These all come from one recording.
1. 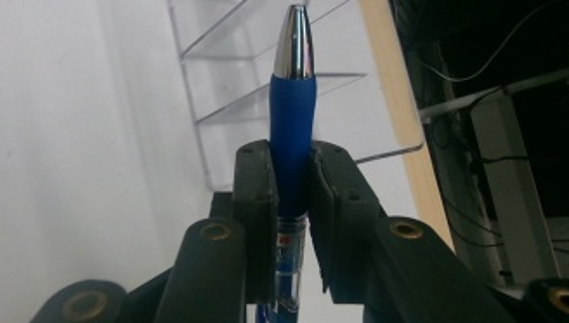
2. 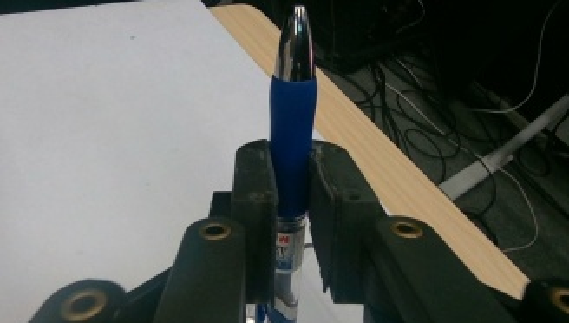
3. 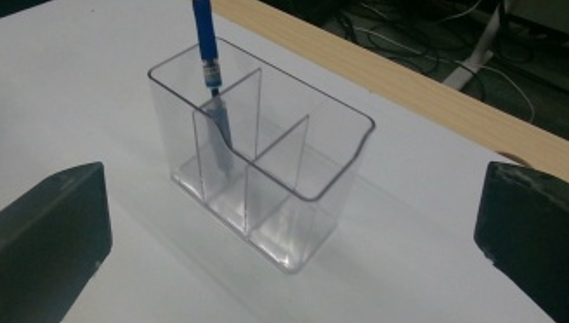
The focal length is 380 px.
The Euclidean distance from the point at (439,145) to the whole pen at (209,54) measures 224 mm.
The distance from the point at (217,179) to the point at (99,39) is 291 mm.
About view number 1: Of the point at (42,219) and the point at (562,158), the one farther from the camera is the point at (562,158).
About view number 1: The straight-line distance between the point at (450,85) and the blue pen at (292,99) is 1796 mm.
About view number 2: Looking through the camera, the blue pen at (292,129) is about 95 mm away.
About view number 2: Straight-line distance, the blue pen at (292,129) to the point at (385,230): 35 mm.
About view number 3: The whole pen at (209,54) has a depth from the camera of 236 mm.
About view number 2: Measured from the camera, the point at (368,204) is 78 mm away.
